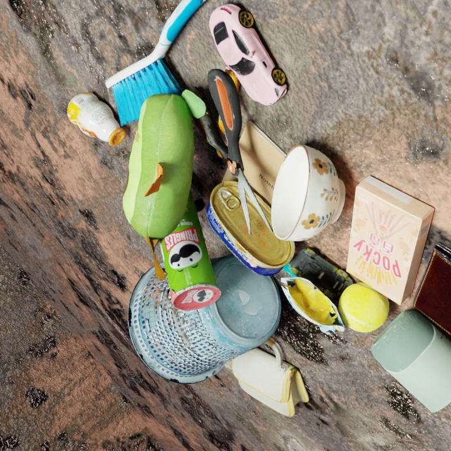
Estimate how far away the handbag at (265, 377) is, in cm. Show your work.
Endpoints: (245, 352), (294, 414)
Physical size ≈ 15.9 cm
Size in the image = √((294 − 245)² + (414 − 352)²) = 79 px
Focal length ≈ 570 px
Distance from the camera = focal length × physical size / size in the image = 570 × 15.9 / 79 = 114.7 cm
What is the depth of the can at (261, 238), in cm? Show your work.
Endpoints: (215, 186), (281, 269)
Physical size ≈ 15.1 cm
Size in the image = √((281 − 215)² + (269 − 186)²) = 106 px
Distance from the camera = focal length × physical size / size in the image = 570 × 15.1 / 106 = 81.2 cm
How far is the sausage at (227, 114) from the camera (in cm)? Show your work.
Endpoints: (215, 69), (239, 163)
Physical size ≈ 12.8 cm
Size in the image = √((239 − 215)² + (163 − 69)²) = 97 px
Distance from the camera = focal length × physical size / size in the image = 570 × 12.8 / 97 = 75.2 cm
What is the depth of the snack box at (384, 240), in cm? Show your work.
Endpoints: (398, 189), (371, 287)
Physical size ≈ 12.0 cm
Size in the image = √((398 − 371)² + (287 − 189)²) = 102 px
Distance from the camera = focal length × physical size / size in the image = 570 × 12.0 / 102 = 67.1 cm
